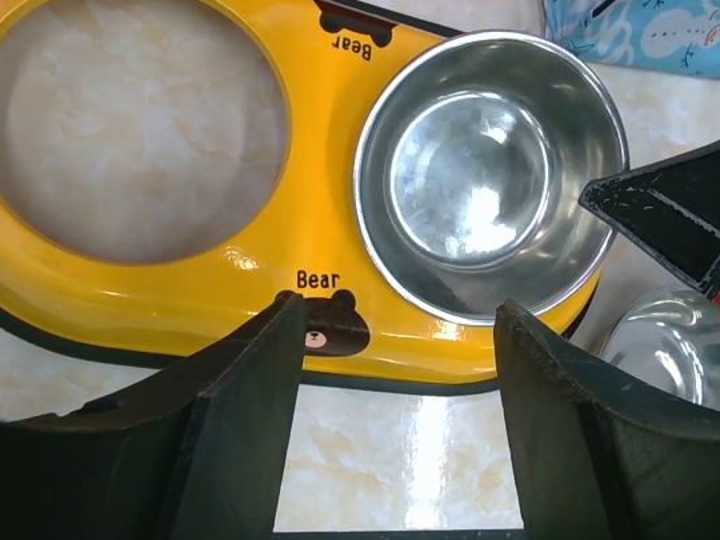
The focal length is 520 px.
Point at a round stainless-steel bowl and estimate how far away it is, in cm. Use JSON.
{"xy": [486, 138], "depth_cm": 28.3}
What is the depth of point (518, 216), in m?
0.292
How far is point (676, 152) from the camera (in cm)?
36.9
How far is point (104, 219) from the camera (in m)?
0.255
